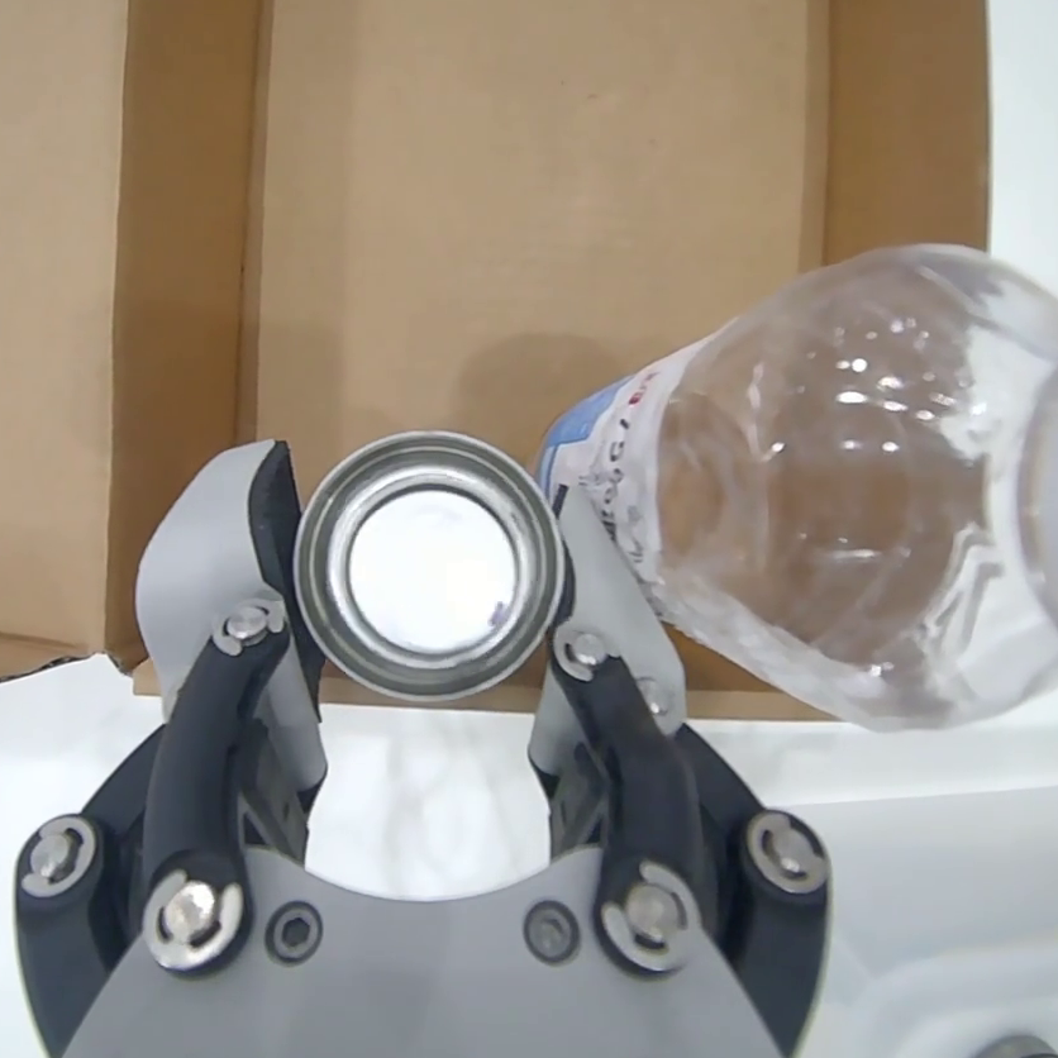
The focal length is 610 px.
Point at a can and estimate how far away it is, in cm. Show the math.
Location: (428, 548)
Endpoints: (295, 566), (563, 566)
Apparent size = 563 − 295 = 268 px
Physical size ≈ 4.6 cm
Distance from the camera = focal length × physical size ÷ apparent size = 610 × 4.6 ÷ 268 = 10.5 cm
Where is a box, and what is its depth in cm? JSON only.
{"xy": [85, 163], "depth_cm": 14.3}
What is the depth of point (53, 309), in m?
0.146
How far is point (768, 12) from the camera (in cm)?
20.1
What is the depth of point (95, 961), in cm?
6.2
